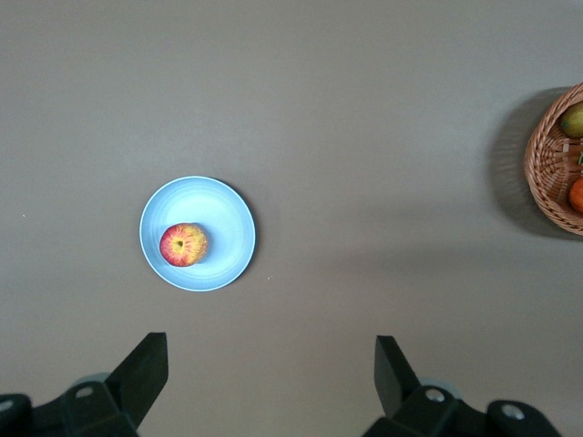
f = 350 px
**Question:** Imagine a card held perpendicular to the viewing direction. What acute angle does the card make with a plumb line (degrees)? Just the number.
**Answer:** 83

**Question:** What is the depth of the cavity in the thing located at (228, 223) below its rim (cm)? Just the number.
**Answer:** 1.8

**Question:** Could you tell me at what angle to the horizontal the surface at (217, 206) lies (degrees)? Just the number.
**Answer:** 4

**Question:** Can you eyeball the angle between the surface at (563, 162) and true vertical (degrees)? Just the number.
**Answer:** 87

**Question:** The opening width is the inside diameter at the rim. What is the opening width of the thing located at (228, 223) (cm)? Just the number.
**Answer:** 18.5

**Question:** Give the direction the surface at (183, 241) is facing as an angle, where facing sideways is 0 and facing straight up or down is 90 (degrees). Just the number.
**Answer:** 82

